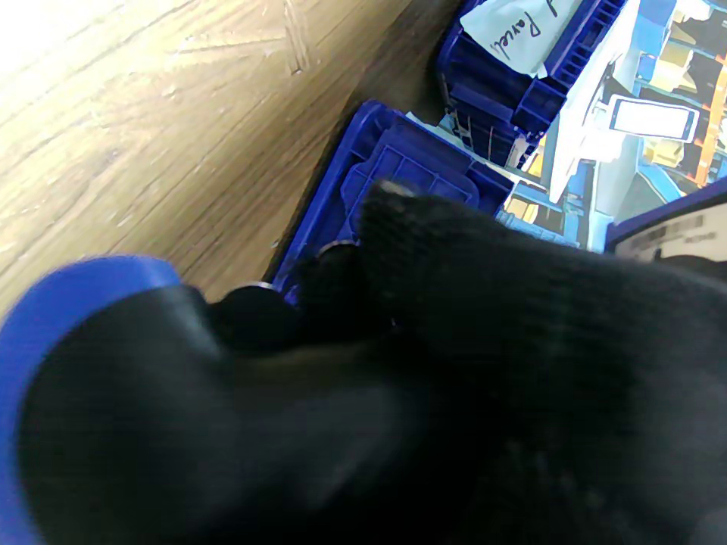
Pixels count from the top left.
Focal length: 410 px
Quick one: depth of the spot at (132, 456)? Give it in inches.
About 2.4 in from the camera.

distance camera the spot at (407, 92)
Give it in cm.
Roughly 43.0 cm from the viewpoint.

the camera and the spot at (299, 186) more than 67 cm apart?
no

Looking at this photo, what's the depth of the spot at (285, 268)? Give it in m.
It's about 0.363 m away.

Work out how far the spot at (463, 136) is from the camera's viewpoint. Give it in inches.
20.4 in from the camera.

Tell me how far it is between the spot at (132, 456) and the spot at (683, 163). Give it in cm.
~81.3 cm

